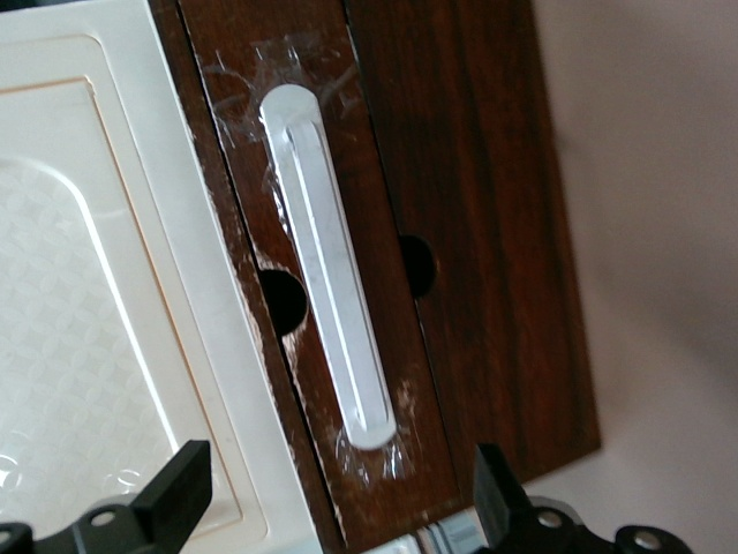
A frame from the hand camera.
What width must the gripper clear to close on the long white-silver bar handle near [329, 266]? In cm, please. Round it. Reply in plain English.
=> Maybe 3 centimeters.
Actual length of the long white-silver bar handle near [329, 266], please. In cm, please. Round it. Reply in plain English.
=> Roughly 21 centimeters.
